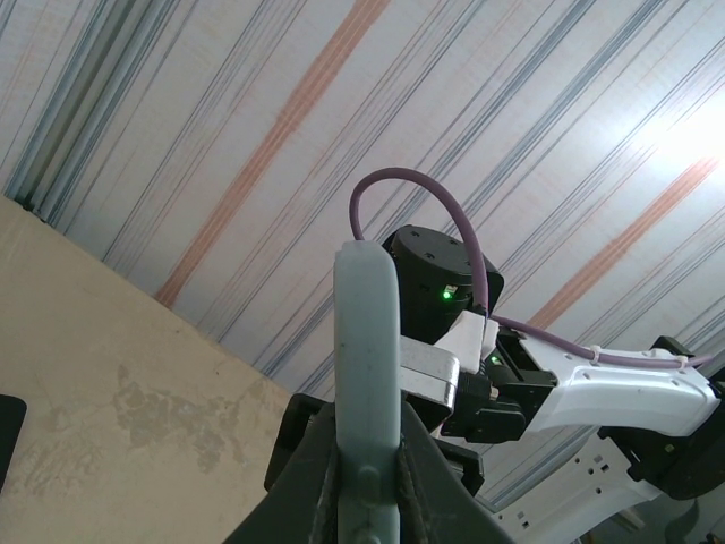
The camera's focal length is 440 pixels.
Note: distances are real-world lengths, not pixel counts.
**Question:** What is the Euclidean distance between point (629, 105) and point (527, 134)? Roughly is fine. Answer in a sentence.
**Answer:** The segment joining point (629, 105) and point (527, 134) has a length of 15 centimetres.

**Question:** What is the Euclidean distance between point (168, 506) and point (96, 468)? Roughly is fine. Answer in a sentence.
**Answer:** The segment joining point (168, 506) and point (96, 468) has a length of 8 centimetres.

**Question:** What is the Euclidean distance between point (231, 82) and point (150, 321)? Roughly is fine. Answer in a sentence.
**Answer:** The segment joining point (231, 82) and point (150, 321) has a length of 37 centimetres.

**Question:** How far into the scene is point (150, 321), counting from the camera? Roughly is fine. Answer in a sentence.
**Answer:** Point (150, 321) appears at a camera distance of 65 centimetres.

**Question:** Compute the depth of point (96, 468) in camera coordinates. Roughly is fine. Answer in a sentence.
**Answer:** The distance between the lens and point (96, 468) is 44 centimetres.

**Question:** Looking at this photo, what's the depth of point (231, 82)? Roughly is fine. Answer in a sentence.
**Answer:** Point (231, 82) appears at a camera distance of 64 centimetres.

